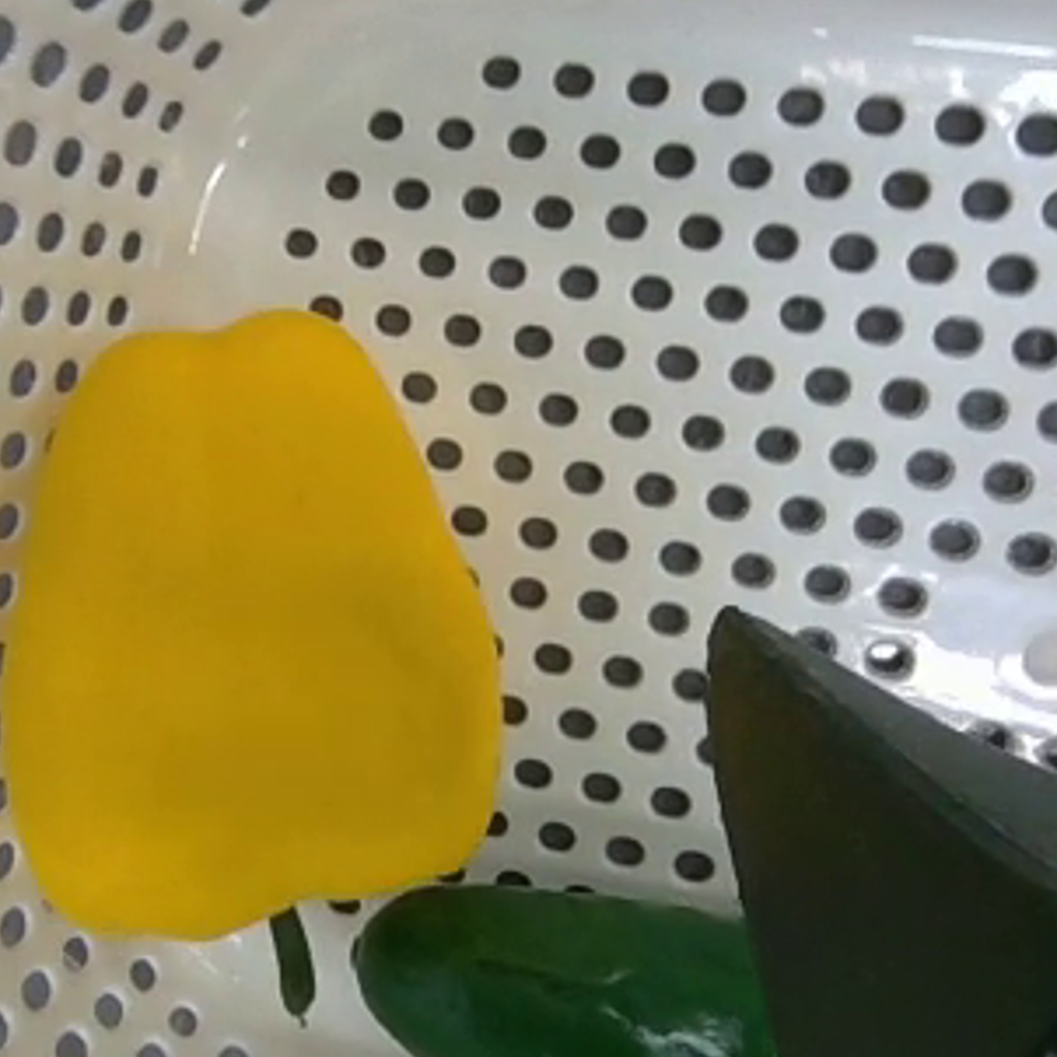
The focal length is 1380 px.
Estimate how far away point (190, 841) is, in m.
0.181
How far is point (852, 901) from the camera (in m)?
0.107
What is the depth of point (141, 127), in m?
0.216
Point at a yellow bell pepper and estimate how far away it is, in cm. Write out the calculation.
Location: (253, 656)
Endpoints: (186, 335), (283, 908)
Size in pixels = sqrt((283 - 186)**2 + (908 - 335)**2) = 581 px
Actual size ~ 8.1 cm
Depth = focal length * actual size / size in pixels = 1380 * 8.1 / 581 = 19.2 cm
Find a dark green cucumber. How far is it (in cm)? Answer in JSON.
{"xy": [593, 1020], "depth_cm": 20.6}
